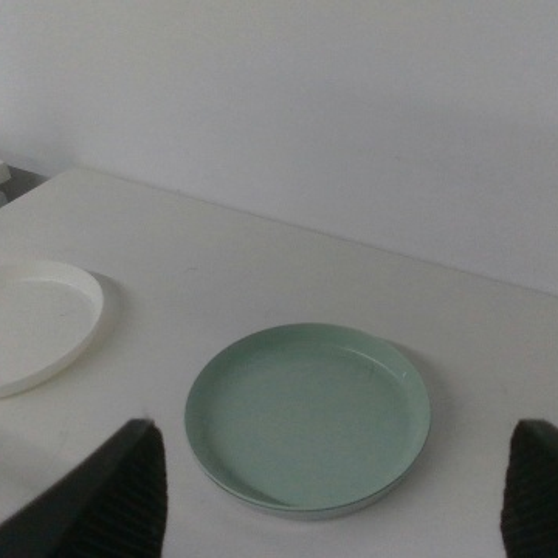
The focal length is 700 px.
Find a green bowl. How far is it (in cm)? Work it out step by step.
Pixel: (309, 417)
Edges: (185, 420), (430, 420)
Size in pixels = 430 - 185 = 245 px
Real size: about 18.2 cm
Depth = focal length * real size / size in pixels = 700 * 18.2 / 245 = 52.0 cm
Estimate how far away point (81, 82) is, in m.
0.868
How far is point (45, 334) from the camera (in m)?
0.630
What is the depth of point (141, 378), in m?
0.582
